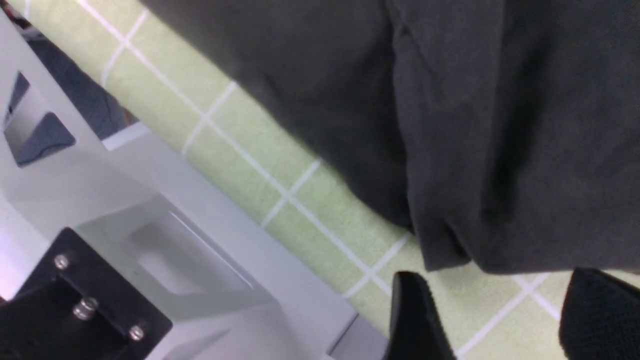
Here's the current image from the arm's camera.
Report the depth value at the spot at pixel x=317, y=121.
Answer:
0.187 metres
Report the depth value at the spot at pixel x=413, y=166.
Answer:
0.158 metres
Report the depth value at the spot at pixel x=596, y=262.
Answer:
0.163 metres
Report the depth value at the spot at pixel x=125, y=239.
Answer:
0.287 metres
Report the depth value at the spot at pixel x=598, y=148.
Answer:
0.157 metres
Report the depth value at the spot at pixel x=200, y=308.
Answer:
0.278 metres
